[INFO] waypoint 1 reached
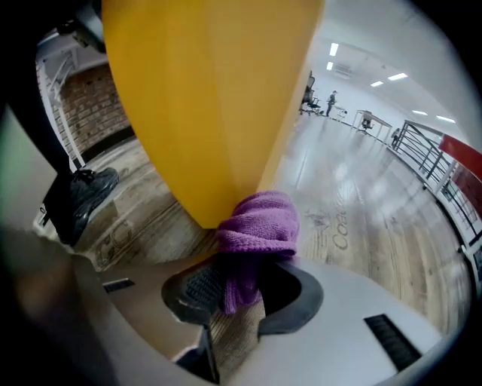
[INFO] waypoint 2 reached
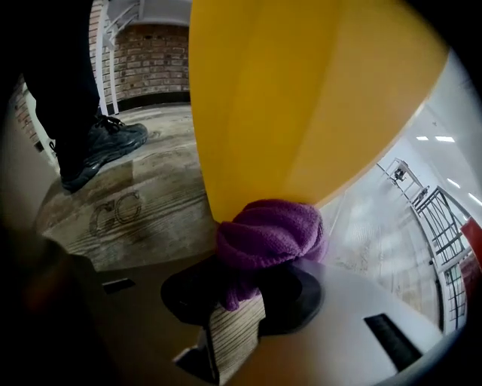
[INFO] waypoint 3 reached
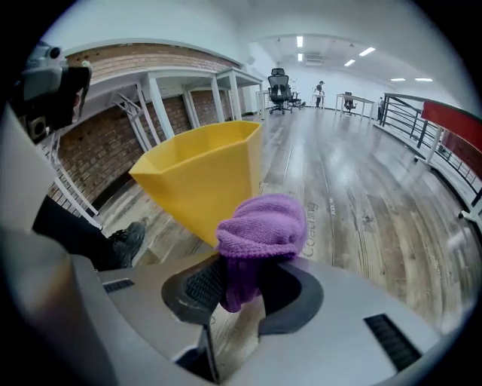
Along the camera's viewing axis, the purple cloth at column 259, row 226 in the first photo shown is 3.4 inches out.
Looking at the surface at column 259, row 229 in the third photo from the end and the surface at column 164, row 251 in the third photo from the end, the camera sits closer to the surface at column 259, row 229 in the third photo from the end.
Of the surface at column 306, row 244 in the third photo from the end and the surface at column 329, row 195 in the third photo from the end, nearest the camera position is the surface at column 306, row 244 in the third photo from the end.
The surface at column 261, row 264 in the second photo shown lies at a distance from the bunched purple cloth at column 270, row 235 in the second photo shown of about 0.8 inches.
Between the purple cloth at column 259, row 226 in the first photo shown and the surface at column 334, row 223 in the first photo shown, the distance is 8.3 inches.
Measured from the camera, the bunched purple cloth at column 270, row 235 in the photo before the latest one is 3.0 inches away.
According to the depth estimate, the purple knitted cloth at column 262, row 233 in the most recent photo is 3.1 inches from the camera.
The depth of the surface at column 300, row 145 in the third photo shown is 32.0 inches.
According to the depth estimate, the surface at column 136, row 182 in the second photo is 6.9 inches from the camera.
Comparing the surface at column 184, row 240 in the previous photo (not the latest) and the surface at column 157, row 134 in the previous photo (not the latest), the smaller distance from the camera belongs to the surface at column 184, row 240 in the previous photo (not the latest).
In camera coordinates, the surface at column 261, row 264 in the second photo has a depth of 2.7 inches.
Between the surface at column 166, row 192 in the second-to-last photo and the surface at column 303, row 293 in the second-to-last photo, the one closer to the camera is the surface at column 303, row 293 in the second-to-last photo.
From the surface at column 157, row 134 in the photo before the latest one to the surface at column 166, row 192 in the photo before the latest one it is 11.6 inches.
